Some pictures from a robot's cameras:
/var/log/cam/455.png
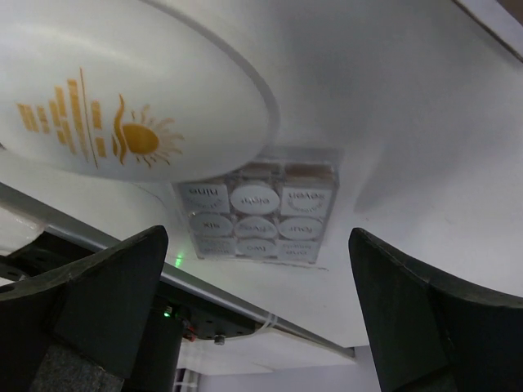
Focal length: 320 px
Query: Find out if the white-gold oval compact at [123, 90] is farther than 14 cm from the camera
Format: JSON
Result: {"result": false}
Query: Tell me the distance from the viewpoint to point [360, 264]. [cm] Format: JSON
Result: {"result_cm": 13.3}
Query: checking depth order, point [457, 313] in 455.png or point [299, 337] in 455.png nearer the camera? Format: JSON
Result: {"result": "point [457, 313] in 455.png"}
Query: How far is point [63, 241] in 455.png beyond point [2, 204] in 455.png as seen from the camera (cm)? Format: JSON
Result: {"result_cm": 3.5}
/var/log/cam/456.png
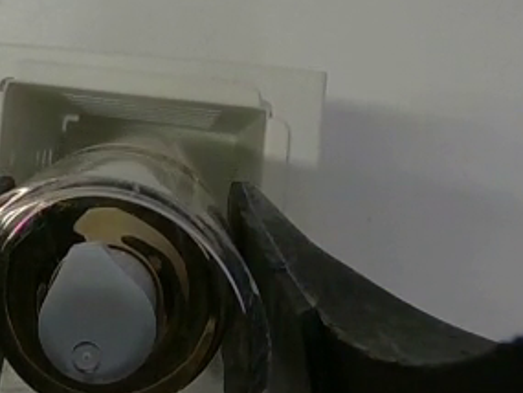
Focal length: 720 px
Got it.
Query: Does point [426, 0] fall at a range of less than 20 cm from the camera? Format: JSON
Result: {"result": false}
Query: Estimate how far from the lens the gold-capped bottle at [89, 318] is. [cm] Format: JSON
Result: {"result_cm": 10.0}
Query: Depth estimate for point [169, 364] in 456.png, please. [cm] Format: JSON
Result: {"result_cm": 10.7}
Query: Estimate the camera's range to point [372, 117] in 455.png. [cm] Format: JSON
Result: {"result_cm": 10.9}
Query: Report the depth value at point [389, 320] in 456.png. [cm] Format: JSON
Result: {"result_cm": 8.4}
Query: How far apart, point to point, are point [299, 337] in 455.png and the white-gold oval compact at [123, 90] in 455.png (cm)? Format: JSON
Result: {"result_cm": 31.1}
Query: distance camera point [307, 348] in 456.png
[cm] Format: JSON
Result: {"result_cm": 7.6}
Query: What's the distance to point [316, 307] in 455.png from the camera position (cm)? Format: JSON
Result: {"result_cm": 26.8}
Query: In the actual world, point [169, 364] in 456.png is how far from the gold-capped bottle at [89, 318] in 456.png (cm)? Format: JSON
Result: {"result_cm": 1.5}
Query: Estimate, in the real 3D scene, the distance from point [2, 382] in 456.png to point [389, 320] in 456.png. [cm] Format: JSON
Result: {"result_cm": 6.0}
